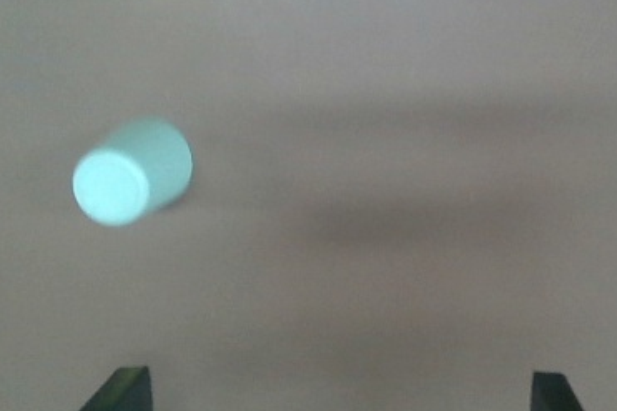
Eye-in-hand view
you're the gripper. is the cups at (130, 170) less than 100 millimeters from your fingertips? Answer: No.
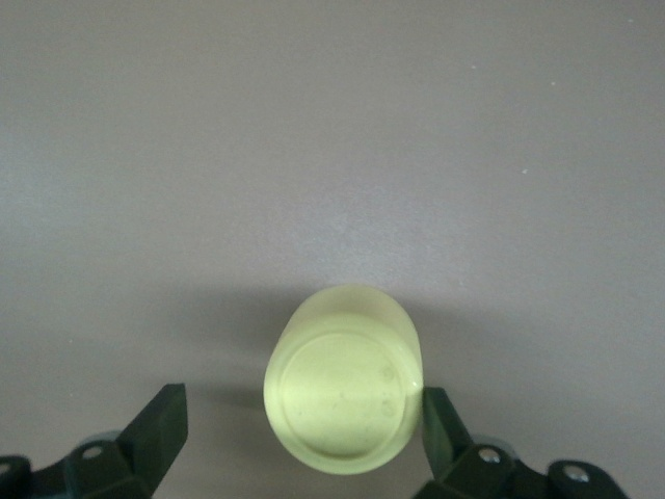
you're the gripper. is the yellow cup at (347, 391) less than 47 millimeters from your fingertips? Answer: Yes.
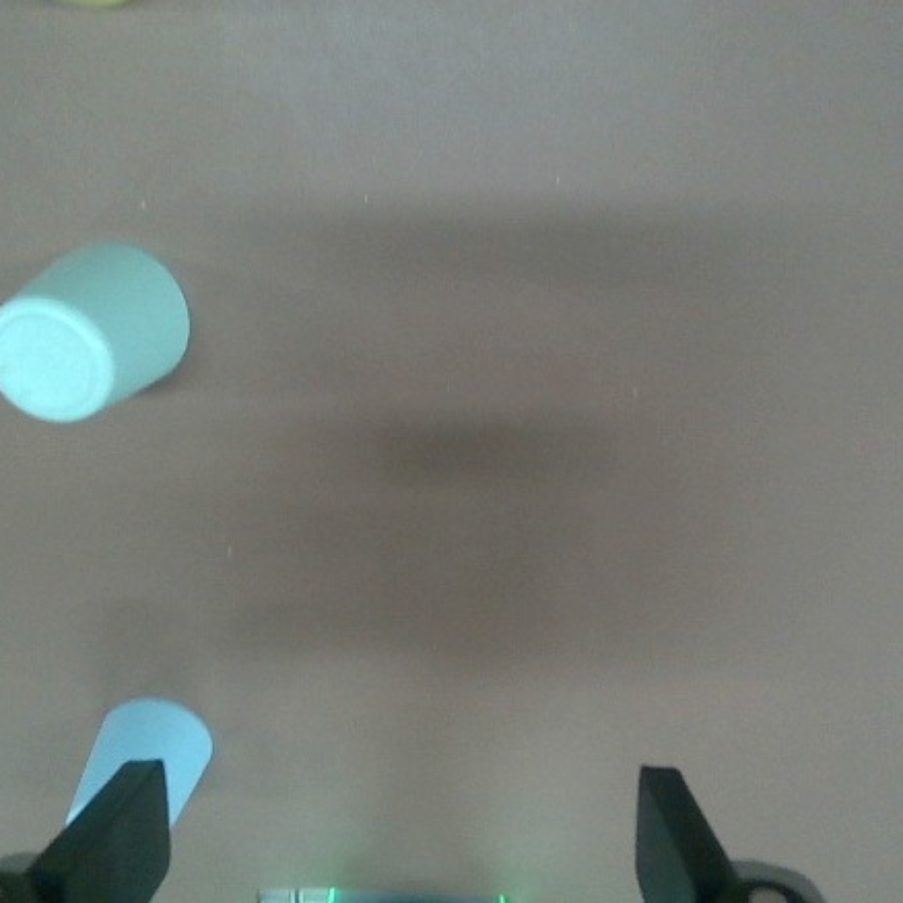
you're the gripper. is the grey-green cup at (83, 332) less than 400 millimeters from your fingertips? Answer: Yes.
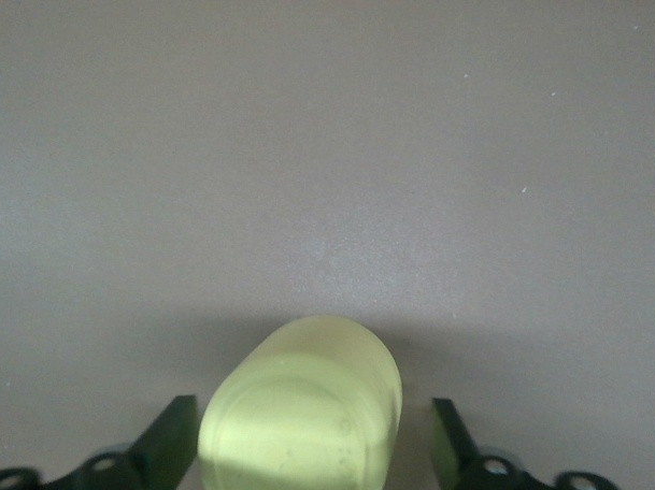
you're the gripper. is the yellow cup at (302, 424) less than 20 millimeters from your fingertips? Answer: No.
